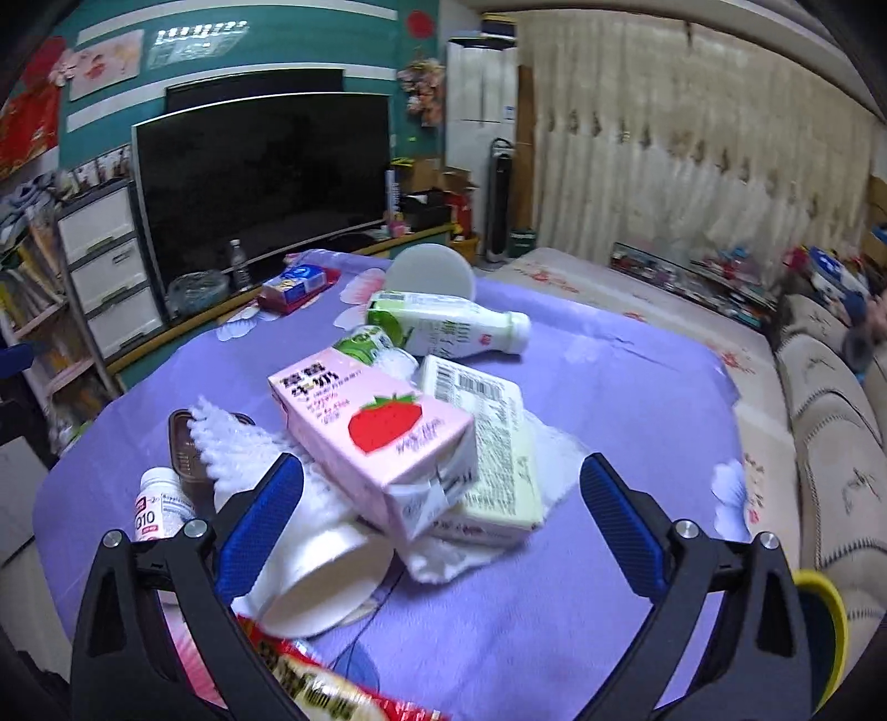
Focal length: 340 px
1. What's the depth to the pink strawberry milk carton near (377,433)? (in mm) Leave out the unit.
128
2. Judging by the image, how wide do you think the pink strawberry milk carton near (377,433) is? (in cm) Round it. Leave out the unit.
5
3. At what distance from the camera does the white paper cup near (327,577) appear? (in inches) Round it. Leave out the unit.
5
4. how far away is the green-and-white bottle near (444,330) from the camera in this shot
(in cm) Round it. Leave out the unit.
30
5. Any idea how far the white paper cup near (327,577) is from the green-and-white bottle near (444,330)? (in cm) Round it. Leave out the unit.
22
